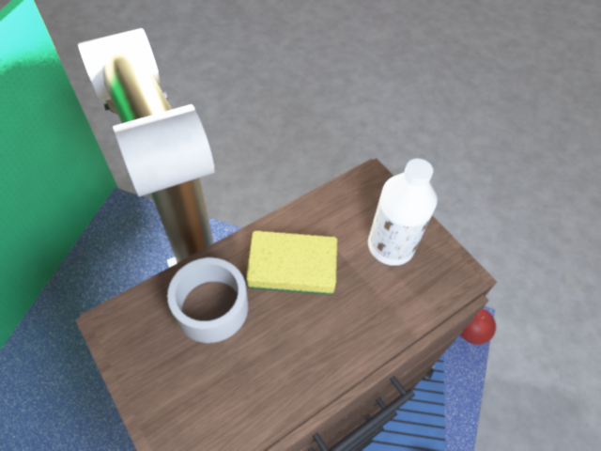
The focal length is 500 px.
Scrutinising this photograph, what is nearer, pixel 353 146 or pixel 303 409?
pixel 303 409

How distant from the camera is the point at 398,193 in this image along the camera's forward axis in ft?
1.90

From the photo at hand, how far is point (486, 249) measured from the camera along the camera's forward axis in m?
1.98

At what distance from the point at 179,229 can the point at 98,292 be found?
48.7 centimetres

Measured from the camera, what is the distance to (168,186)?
680 millimetres

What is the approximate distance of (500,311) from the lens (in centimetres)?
183.9

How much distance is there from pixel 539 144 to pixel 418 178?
6.647 ft

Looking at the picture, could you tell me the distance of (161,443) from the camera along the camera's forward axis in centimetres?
55.2

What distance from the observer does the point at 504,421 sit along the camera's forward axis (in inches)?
64.12

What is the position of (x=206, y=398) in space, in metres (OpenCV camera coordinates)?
(-0.110, 0.202, 0.579)

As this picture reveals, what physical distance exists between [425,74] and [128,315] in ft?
7.43

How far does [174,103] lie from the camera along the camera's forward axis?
2361 millimetres

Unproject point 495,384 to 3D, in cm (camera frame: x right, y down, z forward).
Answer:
(66.4, 54.3, 169.2)

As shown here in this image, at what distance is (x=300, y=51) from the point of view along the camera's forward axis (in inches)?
102.27

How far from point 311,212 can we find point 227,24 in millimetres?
2279

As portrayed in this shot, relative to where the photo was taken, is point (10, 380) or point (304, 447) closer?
point (304, 447)

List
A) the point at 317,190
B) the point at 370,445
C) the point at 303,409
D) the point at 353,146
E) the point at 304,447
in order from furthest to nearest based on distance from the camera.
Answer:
1. the point at 353,146
2. the point at 370,445
3. the point at 317,190
4. the point at 304,447
5. the point at 303,409

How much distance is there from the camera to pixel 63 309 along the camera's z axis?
1135 mm

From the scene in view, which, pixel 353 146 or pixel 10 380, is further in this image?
pixel 353 146

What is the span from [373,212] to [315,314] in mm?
182

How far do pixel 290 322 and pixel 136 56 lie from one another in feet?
1.70

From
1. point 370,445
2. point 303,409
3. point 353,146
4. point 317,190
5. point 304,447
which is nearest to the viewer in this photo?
point 303,409

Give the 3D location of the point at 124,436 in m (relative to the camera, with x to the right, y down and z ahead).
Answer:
(-0.353, 0.422, 0.995)
